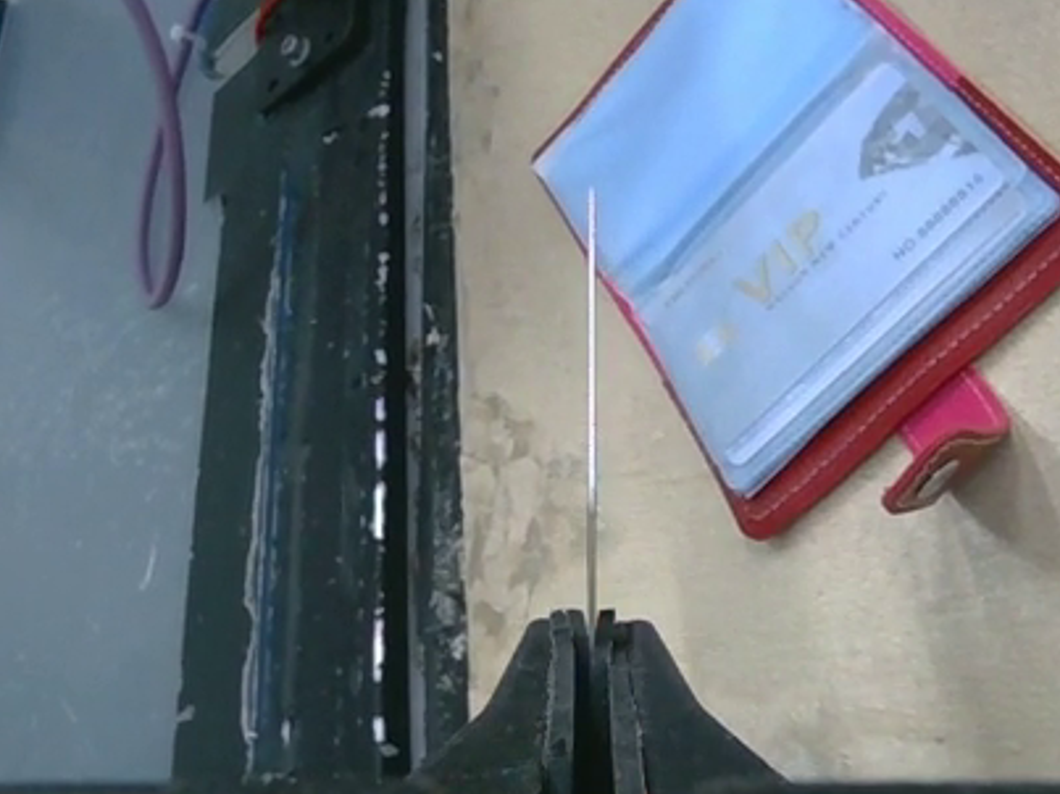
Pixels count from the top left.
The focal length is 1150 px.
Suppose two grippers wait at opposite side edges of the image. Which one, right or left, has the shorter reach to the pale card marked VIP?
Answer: Right.
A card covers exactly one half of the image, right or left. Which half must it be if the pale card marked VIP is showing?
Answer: Left.
